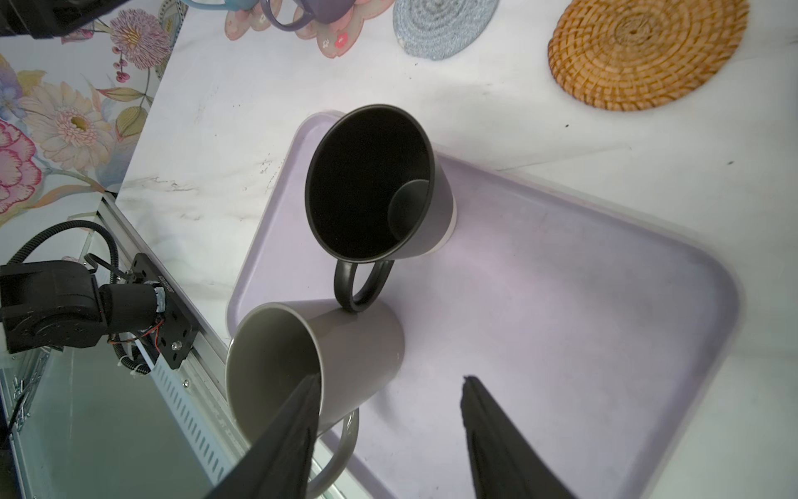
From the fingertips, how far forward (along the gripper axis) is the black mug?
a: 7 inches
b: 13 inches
a: 7 inches
